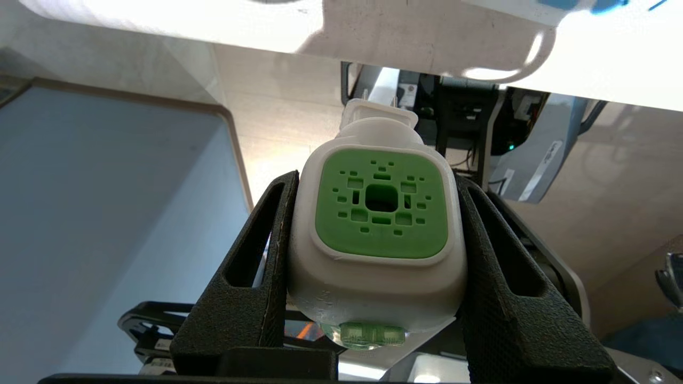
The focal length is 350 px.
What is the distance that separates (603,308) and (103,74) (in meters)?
2.529

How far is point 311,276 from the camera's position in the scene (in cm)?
9.3

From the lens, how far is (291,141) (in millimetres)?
1353

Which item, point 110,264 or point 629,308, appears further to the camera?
point 629,308

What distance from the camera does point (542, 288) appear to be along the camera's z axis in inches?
3.28

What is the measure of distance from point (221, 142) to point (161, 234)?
0.409 metres

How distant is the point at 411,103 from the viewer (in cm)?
90.2

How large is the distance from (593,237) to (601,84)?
1.614 metres

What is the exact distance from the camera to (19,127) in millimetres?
1102

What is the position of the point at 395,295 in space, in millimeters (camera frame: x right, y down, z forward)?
(14, 26, 91)

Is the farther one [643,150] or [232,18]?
[643,150]

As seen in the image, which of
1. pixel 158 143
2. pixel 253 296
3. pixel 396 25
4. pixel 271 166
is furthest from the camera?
pixel 271 166

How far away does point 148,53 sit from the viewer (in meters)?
1.126

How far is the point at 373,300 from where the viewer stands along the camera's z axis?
0.303ft

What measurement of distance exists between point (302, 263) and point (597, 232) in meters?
1.793

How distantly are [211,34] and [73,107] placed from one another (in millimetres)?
1277

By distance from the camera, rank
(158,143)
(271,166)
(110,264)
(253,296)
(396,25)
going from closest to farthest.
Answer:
1. (253,296)
2. (396,25)
3. (110,264)
4. (158,143)
5. (271,166)

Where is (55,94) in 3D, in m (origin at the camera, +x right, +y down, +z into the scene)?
(-1.011, -0.363, 1.213)

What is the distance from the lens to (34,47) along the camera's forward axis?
1.154 m

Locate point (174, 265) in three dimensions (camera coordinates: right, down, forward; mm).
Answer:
(-513, 211, 1055)

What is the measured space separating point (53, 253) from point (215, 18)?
94.4 centimetres

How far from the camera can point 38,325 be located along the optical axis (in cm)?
76.3

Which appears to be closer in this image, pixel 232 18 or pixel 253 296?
pixel 253 296
